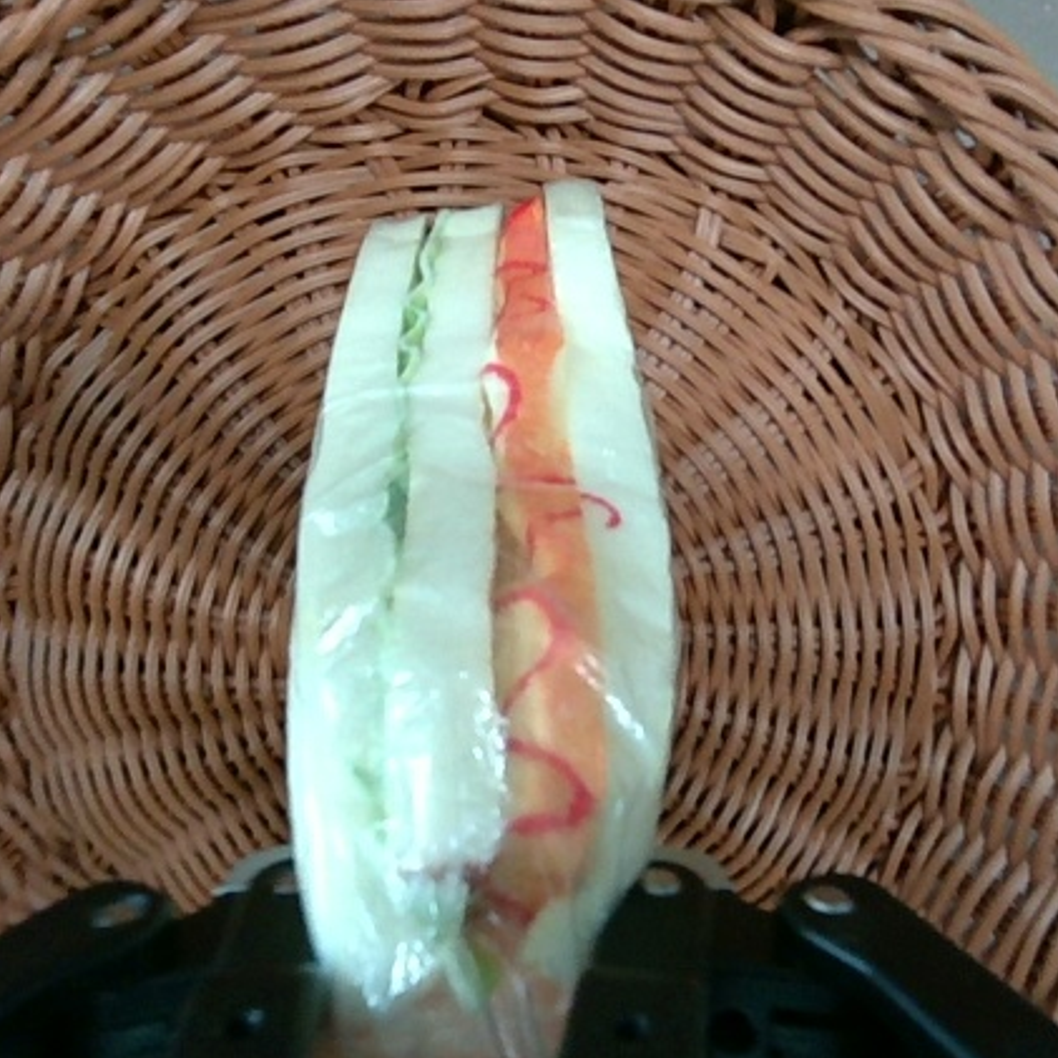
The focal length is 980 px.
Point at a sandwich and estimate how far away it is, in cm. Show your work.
Location: (483, 679)
Edges: (292, 630), (677, 630)
Size in the image = 677 - 292 = 385 px
Real size ≈ 5.3 cm
Depth = focal length × real size / size in the image = 980 × 5.3 / 385 = 13.5 cm
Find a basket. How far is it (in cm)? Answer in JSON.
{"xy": [958, 378], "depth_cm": 20.4}
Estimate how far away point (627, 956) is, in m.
0.106
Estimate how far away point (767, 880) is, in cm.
12.3
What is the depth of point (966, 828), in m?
0.217
